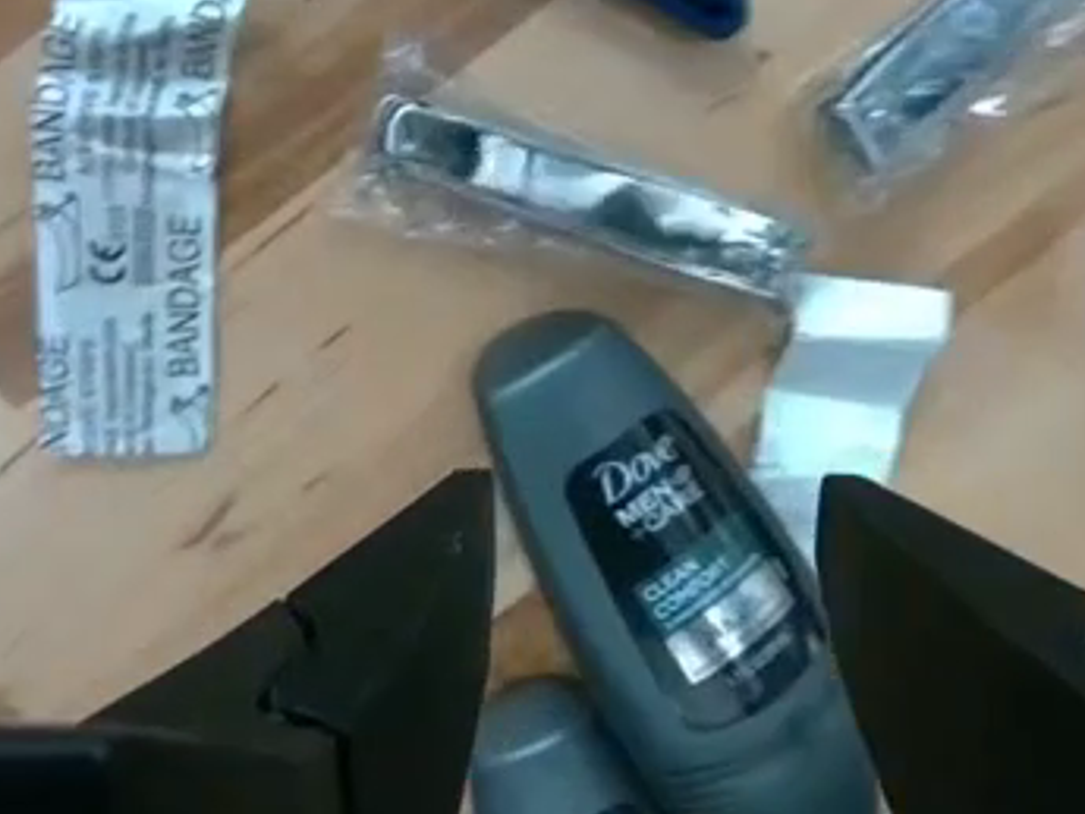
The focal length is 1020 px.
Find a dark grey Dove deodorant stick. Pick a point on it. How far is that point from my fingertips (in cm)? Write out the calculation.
Where the fingertips would meet: pixel (655, 526), depth ≈ 11.0 cm
Dark grey Dove deodorant stick: pixel (668, 570), depth ≈ 17.0 cm
Ahead = object depth - fingertip depth = 17.0 - 11.0 = 6.0 cm
Right of the fingertips ≈ 0.8 cm
Down from the fingertips ≈ 1.8 cm
Total distance = √(ahead² + right² + down²) = √(6.0² + 0.8² + 1.8²) = 6.3 cm
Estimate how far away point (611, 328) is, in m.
0.181
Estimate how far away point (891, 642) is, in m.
0.084
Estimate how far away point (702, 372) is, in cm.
19.8
